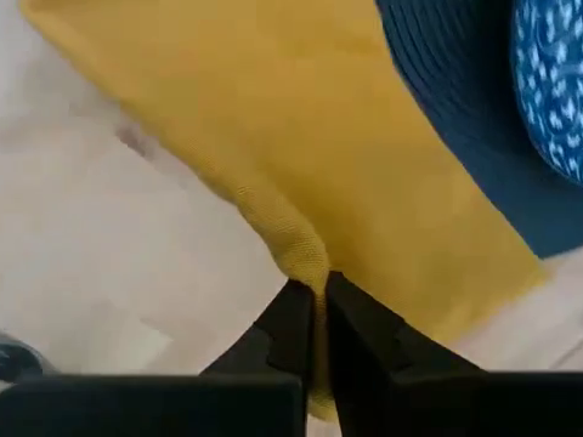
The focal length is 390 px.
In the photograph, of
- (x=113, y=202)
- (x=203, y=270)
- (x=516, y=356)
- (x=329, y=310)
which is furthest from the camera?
(x=516, y=356)

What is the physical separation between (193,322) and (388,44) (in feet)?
0.559

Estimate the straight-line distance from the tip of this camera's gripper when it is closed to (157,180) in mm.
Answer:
104

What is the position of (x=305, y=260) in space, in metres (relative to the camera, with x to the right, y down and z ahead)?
(0.003, 0.011, 0.100)

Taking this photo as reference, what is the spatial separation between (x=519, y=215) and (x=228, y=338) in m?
0.185

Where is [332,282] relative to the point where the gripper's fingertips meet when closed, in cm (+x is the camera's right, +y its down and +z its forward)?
(0.3, -0.5, -1.4)

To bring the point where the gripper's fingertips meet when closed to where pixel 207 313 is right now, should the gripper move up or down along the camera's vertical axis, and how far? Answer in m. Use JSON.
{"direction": "down", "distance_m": 0.033}

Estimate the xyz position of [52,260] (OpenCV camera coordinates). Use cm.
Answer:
(-11.3, 2.0, 18.1)

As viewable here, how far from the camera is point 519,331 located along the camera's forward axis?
0.957 feet

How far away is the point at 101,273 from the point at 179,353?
0.067 metres

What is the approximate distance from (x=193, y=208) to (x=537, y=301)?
248mm

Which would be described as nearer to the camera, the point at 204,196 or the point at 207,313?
the point at 204,196

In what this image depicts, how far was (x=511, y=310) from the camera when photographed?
0.279 m

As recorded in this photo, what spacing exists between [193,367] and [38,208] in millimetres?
124

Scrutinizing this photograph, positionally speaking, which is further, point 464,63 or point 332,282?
point 464,63

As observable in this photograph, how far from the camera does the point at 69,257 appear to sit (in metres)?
0.183

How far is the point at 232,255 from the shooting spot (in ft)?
0.673

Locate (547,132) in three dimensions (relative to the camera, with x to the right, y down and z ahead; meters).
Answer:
(0.129, -0.043, 0.202)

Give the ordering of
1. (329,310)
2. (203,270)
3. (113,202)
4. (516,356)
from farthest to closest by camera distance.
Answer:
(516,356), (203,270), (113,202), (329,310)

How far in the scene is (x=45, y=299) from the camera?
188mm

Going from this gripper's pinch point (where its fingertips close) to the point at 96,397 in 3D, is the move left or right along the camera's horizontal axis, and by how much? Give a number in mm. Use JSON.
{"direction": "left", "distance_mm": 23}

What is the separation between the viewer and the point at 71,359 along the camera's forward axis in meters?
0.206

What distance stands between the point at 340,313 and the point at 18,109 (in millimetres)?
153

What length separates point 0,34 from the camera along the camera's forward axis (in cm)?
14.1

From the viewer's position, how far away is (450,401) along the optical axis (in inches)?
1.57

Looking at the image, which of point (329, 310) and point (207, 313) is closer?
point (329, 310)

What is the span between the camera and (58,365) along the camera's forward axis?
8.09 inches
